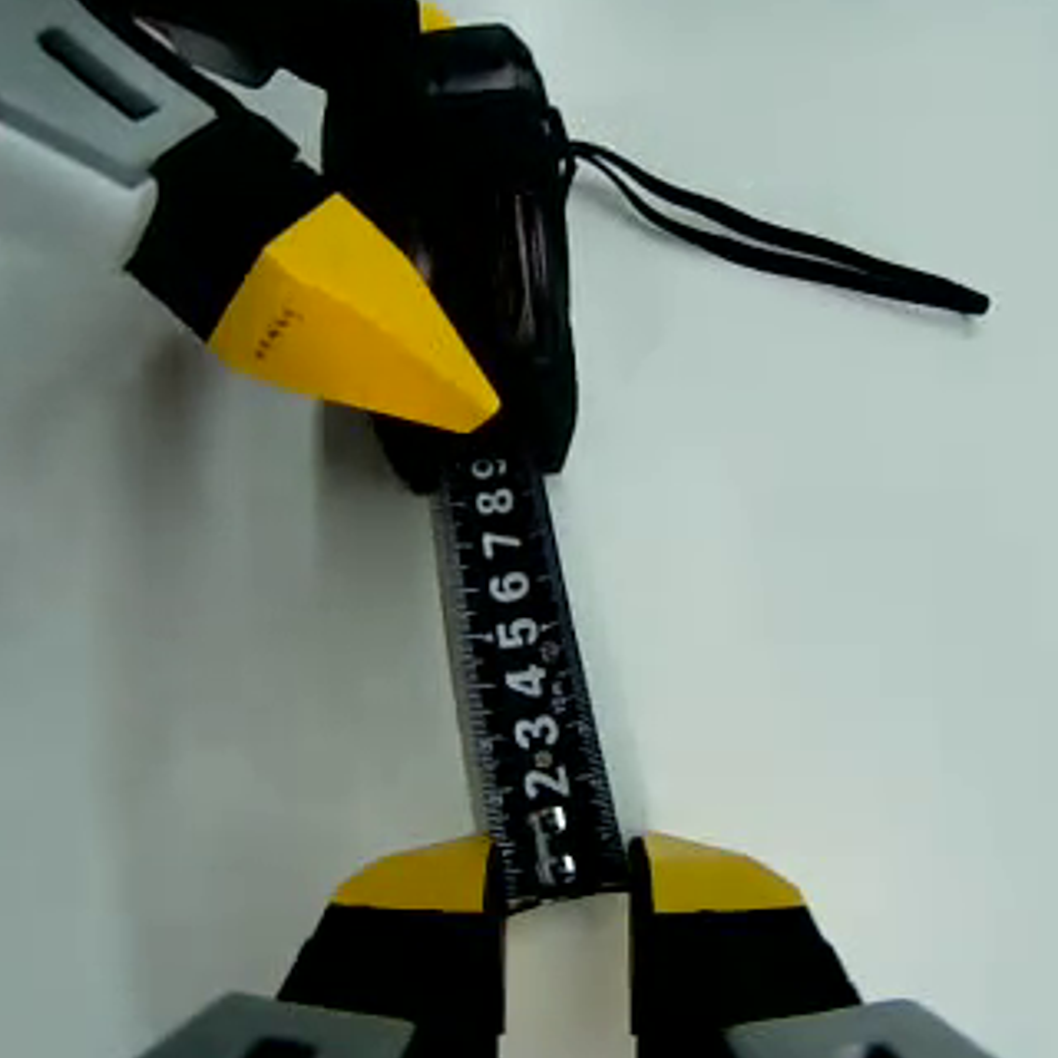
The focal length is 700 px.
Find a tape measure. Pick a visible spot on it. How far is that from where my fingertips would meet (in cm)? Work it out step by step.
Where the fingertips would meet: at (594, 828), depth ≈ 12.5 cm
Tape measure: at (537, 765), depth ≈ 11.6 cm
Forward = object depth - fingertip depth = 11.6 - 12.5 = -0.9 cm
Right of the fingertips ≈ -1.0 cm
Down from the fingertips ≈ -1.7 cm
Total distance = sqrt(forward^2 + right^2 + down^2) = sqrt((-0.9)^2 + (-1.0)^2 + (-1.7)^2) = 2.2 cm
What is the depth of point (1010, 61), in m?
0.293
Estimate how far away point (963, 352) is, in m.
0.183
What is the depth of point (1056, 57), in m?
0.309
